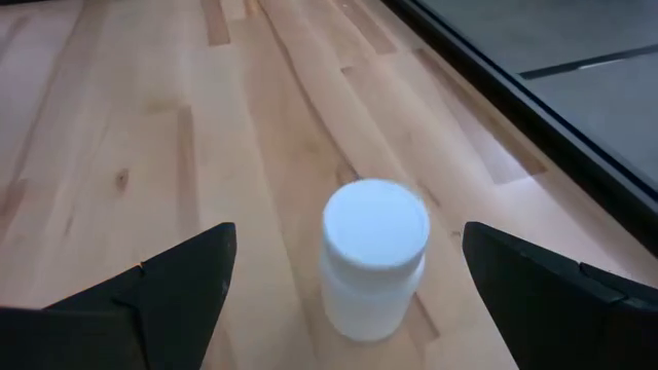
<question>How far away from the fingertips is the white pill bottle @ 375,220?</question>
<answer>I'd put it at 0.9 cm.</answer>
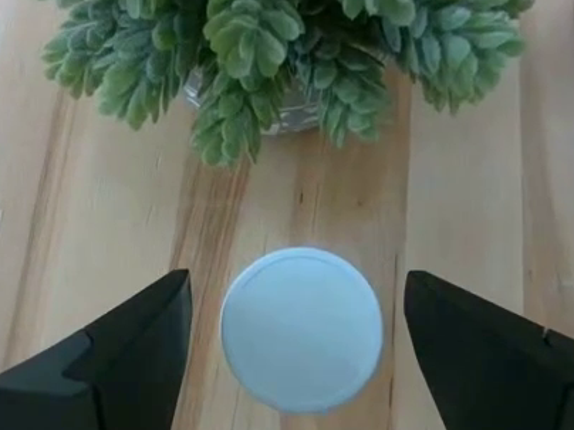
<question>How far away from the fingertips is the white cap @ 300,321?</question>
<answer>I'd put it at 0.9 cm.</answer>
